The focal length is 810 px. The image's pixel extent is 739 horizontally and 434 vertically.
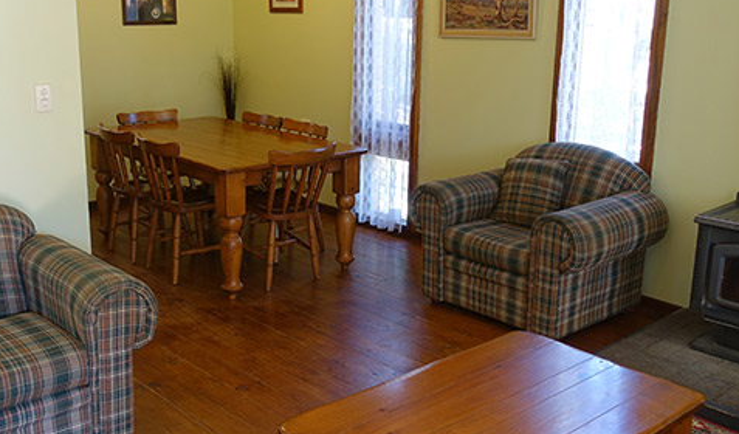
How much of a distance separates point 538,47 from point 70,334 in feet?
10.4

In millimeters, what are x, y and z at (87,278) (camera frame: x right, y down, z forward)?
(-961, 208, 2748)

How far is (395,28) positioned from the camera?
18.2 feet

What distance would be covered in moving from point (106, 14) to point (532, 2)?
134 inches

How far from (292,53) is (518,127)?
90.8 inches

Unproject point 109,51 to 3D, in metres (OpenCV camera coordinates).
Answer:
(-2.07, -1.31, 6.40)

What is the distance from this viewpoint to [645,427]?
2.34m

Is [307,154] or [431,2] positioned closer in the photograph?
[307,154]

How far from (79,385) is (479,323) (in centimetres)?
219

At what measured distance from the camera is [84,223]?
3.54 m

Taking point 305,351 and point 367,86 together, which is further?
point 367,86

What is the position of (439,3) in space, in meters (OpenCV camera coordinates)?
(0.45, -1.38, 5.29)

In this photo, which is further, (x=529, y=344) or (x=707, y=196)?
(x=707, y=196)

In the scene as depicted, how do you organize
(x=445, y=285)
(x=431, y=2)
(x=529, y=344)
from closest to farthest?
(x=529, y=344) < (x=445, y=285) < (x=431, y=2)

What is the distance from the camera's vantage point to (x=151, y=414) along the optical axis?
322cm

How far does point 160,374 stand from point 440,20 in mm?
2953

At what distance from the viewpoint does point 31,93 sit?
327 centimetres

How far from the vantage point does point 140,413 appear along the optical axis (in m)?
3.23

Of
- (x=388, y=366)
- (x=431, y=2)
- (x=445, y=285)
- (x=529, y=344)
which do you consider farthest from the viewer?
(x=431, y=2)

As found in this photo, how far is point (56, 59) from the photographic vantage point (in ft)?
10.9

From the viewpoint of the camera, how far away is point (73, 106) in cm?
340

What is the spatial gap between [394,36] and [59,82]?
9.05 feet

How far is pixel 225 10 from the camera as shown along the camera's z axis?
703cm
